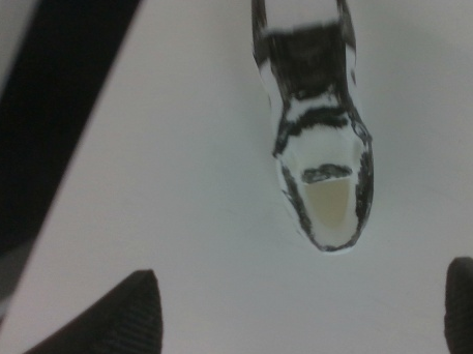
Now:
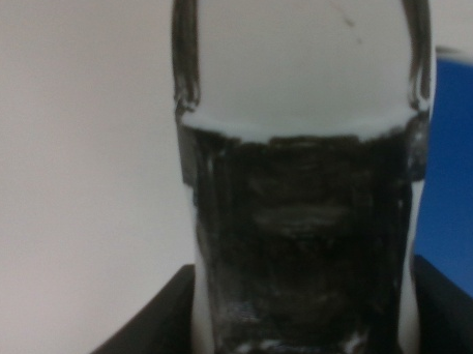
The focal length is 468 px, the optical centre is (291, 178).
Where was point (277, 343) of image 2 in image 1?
moved
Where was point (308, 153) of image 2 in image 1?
moved
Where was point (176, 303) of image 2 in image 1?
on the gripper
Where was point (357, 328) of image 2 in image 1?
moved
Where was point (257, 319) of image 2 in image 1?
moved
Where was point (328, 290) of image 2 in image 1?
moved
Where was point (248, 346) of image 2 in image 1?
moved
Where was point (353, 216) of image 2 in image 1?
moved
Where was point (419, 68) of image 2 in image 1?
out of view
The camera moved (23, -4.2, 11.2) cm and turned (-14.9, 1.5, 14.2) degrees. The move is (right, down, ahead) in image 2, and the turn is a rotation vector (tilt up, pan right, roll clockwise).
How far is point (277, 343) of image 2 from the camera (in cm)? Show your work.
Same point in image 1: it moved, so can't triangulate
Estimated depth ≈ 7.6 cm
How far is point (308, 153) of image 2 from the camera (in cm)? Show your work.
Same point in image 1: it moved, so can't triangulate
Estimated depth ≈ 7.4 cm
